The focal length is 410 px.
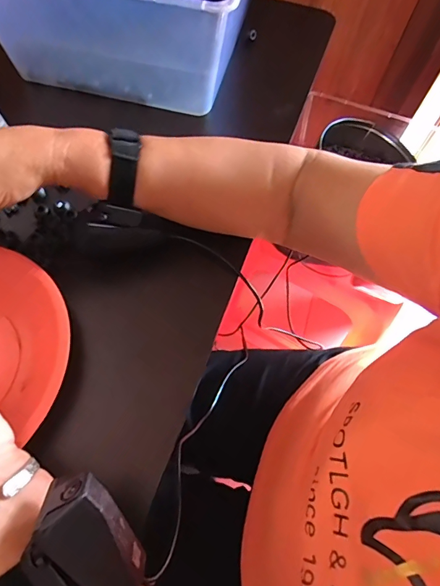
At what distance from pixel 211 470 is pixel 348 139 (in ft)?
1.967

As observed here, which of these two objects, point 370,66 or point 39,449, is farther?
point 370,66

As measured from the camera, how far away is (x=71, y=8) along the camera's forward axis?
0.359 metres

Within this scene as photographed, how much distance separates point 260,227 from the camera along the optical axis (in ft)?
1.165

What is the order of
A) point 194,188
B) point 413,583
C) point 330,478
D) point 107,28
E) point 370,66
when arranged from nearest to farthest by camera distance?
point 413,583 < point 330,478 < point 194,188 < point 107,28 < point 370,66

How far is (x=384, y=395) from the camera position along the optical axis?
0.264 meters

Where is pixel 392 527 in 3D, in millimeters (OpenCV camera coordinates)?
(87, 117, 227)

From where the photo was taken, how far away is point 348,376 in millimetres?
417

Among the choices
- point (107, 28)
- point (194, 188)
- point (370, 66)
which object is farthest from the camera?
point (370, 66)

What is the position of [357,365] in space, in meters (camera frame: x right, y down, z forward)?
(0.140, 0.071, 0.435)

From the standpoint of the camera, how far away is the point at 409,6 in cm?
68.5

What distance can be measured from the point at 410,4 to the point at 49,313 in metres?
0.792

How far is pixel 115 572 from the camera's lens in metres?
0.217

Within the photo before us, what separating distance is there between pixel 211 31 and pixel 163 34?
0.161ft

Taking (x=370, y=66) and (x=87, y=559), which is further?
(x=370, y=66)

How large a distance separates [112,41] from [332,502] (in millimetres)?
445

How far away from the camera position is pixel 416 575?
207 mm

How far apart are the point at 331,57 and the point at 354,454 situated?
0.792 m

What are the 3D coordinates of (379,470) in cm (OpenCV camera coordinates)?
(8.9, 9.7, 24.6)

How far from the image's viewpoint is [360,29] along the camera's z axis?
2.353 ft

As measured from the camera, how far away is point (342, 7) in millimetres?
669

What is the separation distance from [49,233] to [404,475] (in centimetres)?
33.6

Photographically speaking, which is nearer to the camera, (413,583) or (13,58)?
(413,583)
